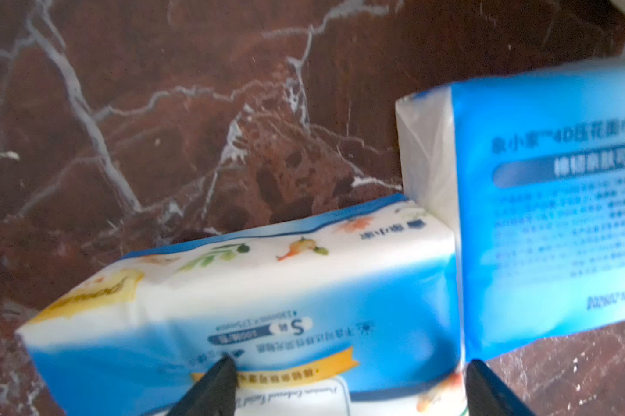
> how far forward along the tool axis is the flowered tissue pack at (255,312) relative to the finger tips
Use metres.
0.006 metres
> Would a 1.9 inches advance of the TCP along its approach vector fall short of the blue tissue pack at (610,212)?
No
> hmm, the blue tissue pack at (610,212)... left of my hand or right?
Right
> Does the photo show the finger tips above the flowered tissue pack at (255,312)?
No
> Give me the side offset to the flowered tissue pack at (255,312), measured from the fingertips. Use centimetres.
3.1 centimetres left
